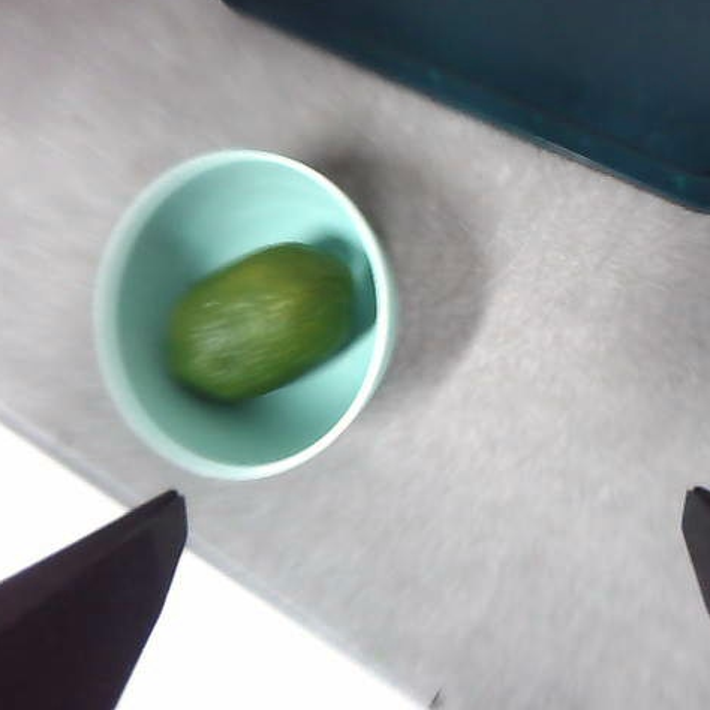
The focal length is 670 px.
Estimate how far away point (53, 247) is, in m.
0.344
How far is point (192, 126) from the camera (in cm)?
32.2
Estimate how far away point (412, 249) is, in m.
0.292
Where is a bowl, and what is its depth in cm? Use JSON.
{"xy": [140, 246], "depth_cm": 26.9}
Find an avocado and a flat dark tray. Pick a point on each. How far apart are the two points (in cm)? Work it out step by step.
Avocado: pixel (261, 322), depth ≈ 25.6 cm
Flat dark tray: pixel (587, 68), depth ≈ 26.9 cm
Difference in the image plane ≈ 16.2 cm
Depth difference = 26.9 - 25.6 = 1.3 cm
Distance = sqrt(difference in the image plane^2 + depth difference^2) = sqrt(16.2^2 + 1.3^2) = 16.3 cm
